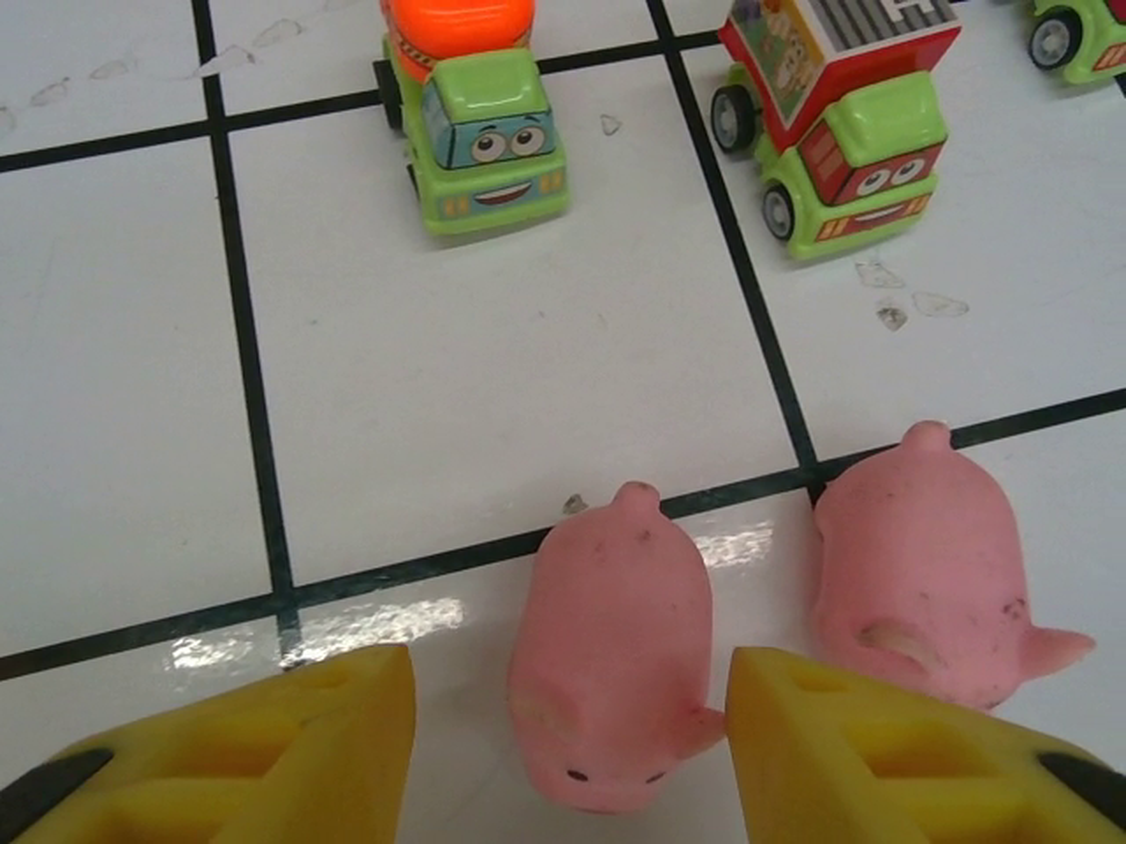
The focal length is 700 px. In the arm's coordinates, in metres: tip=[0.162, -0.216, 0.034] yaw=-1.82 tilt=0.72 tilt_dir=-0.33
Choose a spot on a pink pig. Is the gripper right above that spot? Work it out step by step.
Pink pig: pixel (611, 654)
Going straight down, the gripper lands at: (566, 675)
Error right in the image ≈ 0.006 m
Error up in the image ≈ 0.004 m
Image right, in the arm's axes = (cos(yaw), sin(yaw)) = (cos(-1.82), sin(-1.82)) = (-0.247, -0.969)
Image up, in the arm's axes = (-sin(yaw), cos(yaw)) = (0.969, -0.247)
Move = error right · image right + error up · image up = 0.006 · (-0.247, -0.969) + 0.004 · (0.969, -0.247) = (0.002, -0.007) m
Target = tip + move = (0.162, -0.216) + (0.002, -0.007) = (0.164, -0.223) m
Length of the move = √(0.002² + (-0.007)²) = 0.007 m
Lined up (within 0.02 m)? 0.007 < 0.02, so yes
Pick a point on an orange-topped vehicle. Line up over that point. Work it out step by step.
Orange-topped vehicle: pixel (463, 92)
Going straight down, the gripper lands at: (566, 675)
Error right in the image ≈ -0.018 m
Error up in the image ≈ 0.094 m
Image right, in the arm's axes = (cos(yaw), sin(yaw)) = (cos(-1.82), sin(-1.82)) = (-0.247, -0.969)
Image up, in the arm's axes = (-sin(yaw), cos(yaw)) = (0.969, -0.247)
Move = error right · image right + error up · image up = -0.018 · (-0.247, -0.969) + 0.094 · (0.969, -0.247) = (0.096, -0.006) m
Target = tip + move = (0.162, -0.216) + (0.096, -0.006) = (0.258, -0.222) m
Length of the move = √(0.096² + (-0.006)²) = 0.096 m
Lined up before the move (within 0.02 m)? 0.096 ≥ 0.02, so no
